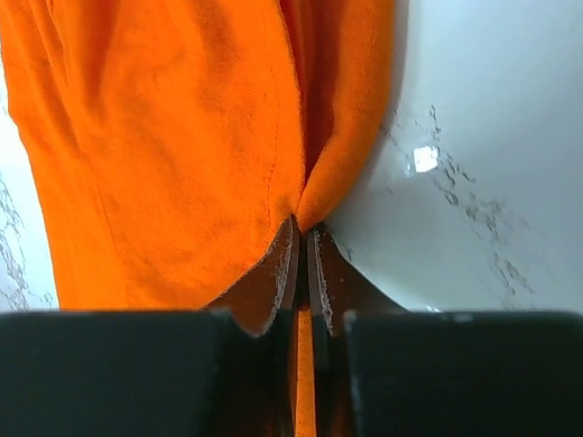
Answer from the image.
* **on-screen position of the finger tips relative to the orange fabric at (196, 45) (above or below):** below
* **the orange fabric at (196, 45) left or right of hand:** left
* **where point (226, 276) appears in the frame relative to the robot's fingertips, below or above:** below
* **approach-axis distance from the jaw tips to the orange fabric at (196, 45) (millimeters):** 50
